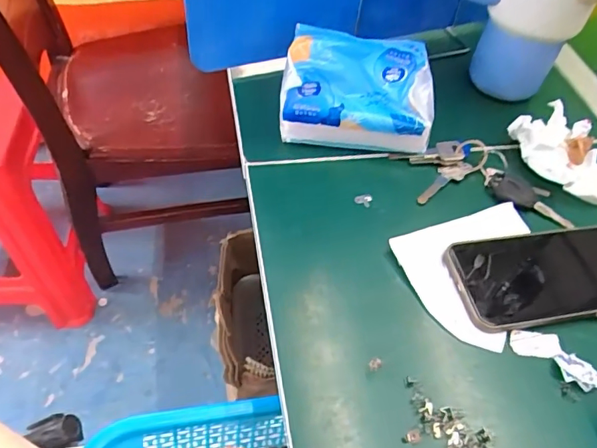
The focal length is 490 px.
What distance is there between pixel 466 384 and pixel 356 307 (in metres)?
0.092

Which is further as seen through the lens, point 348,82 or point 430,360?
point 348,82

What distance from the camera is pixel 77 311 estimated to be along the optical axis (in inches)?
42.21

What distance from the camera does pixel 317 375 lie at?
33.9 cm

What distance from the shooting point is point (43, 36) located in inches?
38.22

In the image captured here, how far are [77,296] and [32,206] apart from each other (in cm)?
23.6

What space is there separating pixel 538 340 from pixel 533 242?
0.289 feet

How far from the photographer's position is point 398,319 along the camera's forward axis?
1.214 ft

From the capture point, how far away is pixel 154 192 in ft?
4.274

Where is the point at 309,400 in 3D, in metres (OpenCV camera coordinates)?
(0.008, 0.118, 0.329)

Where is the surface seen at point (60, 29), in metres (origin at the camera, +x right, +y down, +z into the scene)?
(-0.470, -0.385, 0.979)

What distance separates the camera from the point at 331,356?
0.347 metres

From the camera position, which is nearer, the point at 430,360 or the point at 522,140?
the point at 430,360

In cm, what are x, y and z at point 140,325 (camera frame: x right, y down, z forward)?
(-35.9, 23.0, 112.1)

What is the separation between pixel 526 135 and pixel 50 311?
3.239ft

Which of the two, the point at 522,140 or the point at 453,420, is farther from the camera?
the point at 522,140

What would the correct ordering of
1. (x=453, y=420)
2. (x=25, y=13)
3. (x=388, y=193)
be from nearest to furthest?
(x=453, y=420) < (x=388, y=193) < (x=25, y=13)

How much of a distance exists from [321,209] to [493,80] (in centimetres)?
27.7

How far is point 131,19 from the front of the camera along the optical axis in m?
1.049

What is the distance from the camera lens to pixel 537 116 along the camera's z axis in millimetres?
496

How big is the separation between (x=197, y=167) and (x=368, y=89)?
1.714 ft

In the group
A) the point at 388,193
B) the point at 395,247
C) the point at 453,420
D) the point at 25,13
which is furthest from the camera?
the point at 25,13

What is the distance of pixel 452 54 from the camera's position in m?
0.601
